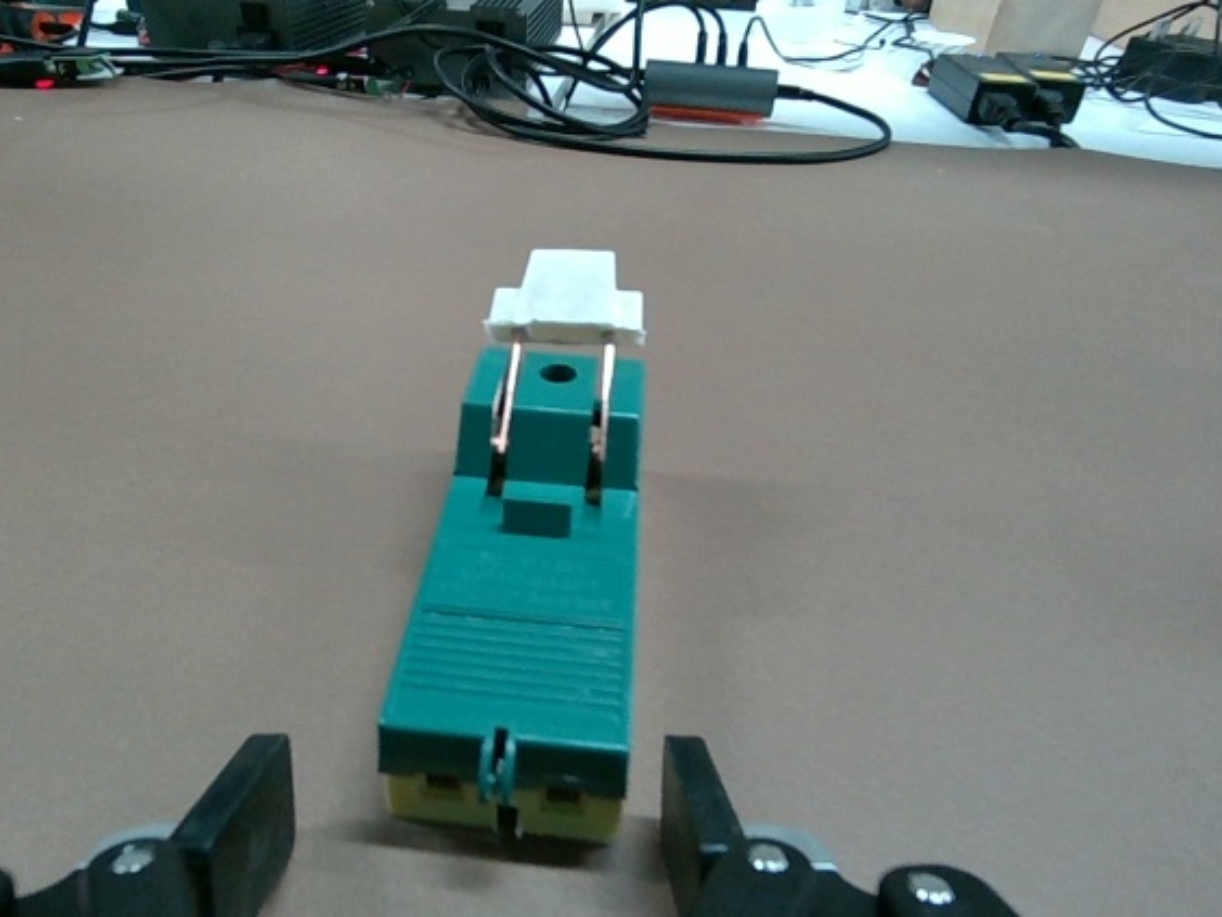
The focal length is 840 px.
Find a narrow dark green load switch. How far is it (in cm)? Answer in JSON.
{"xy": [508, 699], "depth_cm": 14.5}
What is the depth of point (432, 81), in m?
0.593
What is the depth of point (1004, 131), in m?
0.611
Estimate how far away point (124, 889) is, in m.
0.104
